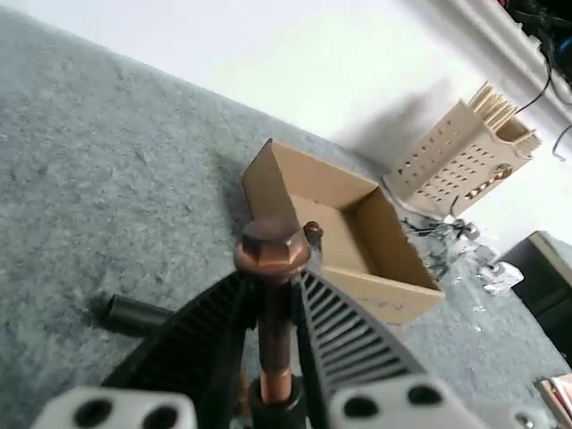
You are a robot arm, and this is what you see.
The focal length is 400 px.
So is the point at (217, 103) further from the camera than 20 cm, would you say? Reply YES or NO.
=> YES
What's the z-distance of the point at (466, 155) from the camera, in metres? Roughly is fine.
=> Around 0.56 m
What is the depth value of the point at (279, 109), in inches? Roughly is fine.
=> Around 21 in
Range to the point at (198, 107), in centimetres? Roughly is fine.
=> Around 43 cm
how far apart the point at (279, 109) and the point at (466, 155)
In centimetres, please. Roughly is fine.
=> Around 27 cm
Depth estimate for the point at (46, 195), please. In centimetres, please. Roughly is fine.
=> Around 24 cm
